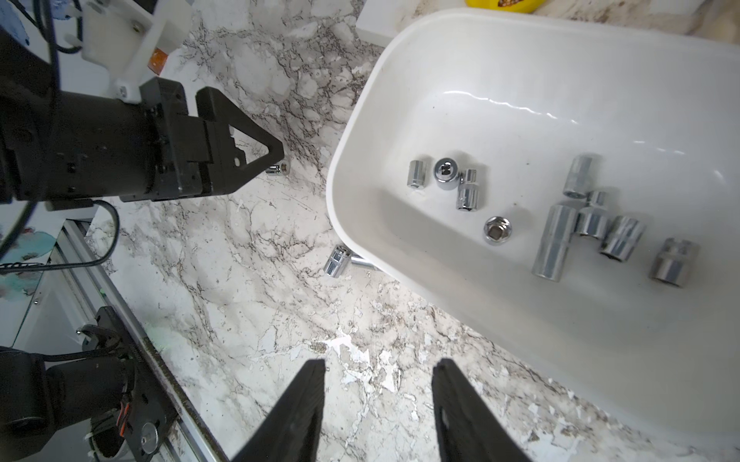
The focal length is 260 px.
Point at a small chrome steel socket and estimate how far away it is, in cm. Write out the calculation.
Location: (468, 186)
Edges: (466, 210), (470, 168)
Apparent size = √((470 − 466)² + (210 − 168)²) = 42 px
True size ≈ 3.2 cm
Depth = focal length × true size / apparent size = 260 × 3.2 / 42 = 19.8 cm
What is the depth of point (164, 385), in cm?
31.4
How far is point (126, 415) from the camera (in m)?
0.310
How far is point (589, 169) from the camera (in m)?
0.182
